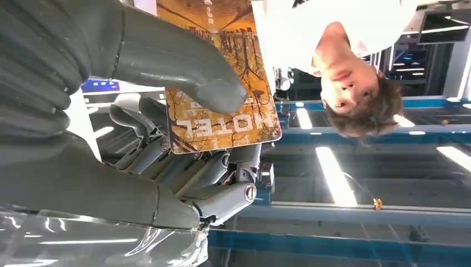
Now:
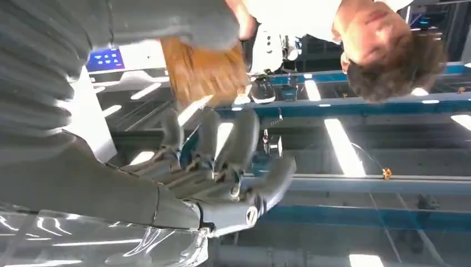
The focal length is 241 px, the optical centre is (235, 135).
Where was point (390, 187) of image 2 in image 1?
[381, 218]
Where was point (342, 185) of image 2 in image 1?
[334, 214]
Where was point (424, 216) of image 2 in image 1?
[416, 248]
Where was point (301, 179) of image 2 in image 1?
[293, 207]
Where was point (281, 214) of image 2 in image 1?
[273, 244]
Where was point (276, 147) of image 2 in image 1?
[268, 174]
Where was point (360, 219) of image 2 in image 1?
[352, 251]
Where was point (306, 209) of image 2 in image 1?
[298, 239]
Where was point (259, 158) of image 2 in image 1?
hidden
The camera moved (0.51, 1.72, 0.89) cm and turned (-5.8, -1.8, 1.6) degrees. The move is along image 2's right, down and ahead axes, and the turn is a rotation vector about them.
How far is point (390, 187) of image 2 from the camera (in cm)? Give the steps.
Same point in image 1: (381, 218)
Lens distortion: small
Without the rotation = (381, 218) rotated by (5.8, 1.8, -1.6) degrees = (389, 189)
Disparity in y = 189 - 187 = 2 px, too small to triangulate
Estimated depth: about 219.3 cm
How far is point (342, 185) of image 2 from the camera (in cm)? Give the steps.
Same point in image 1: (334, 214)
Lens distortion: small
Without the rotation = (334, 214) rotated by (5.8, 1.8, -1.6) degrees = (342, 186)
Disparity in y = 186 - 185 = 1 px, too small to triangulate
Estimated depth: about 228.1 cm
